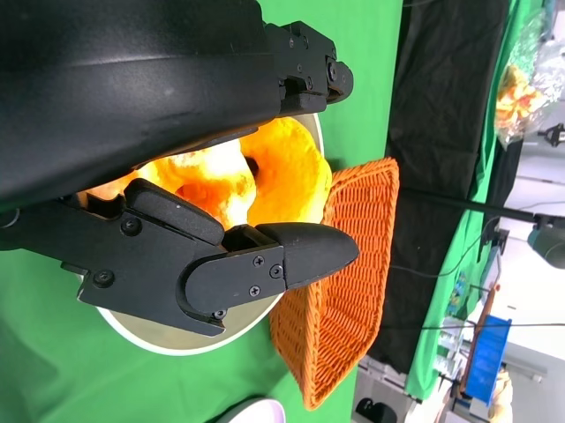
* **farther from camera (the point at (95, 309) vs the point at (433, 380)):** the point at (433, 380)
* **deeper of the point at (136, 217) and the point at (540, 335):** the point at (540, 335)
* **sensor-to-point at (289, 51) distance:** 4.5 inches
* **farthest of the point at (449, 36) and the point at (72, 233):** the point at (449, 36)
